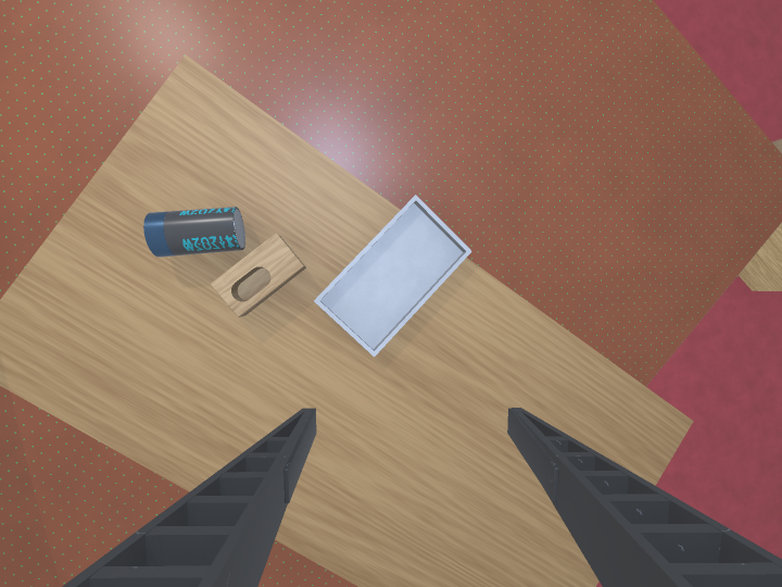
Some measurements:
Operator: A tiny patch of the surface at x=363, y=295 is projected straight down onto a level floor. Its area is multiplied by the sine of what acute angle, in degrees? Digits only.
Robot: 90
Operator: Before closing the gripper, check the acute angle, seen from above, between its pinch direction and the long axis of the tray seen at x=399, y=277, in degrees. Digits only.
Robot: 47
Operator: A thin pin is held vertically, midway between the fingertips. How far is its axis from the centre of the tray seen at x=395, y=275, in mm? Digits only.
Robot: 66
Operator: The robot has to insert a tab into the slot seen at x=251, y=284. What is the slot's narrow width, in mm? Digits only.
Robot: 16
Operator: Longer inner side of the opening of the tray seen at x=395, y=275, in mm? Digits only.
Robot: 114
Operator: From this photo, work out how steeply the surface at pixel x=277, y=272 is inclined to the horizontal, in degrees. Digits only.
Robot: 0
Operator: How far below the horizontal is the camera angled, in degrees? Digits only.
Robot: 82
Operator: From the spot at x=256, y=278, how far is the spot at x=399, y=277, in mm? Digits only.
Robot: 116
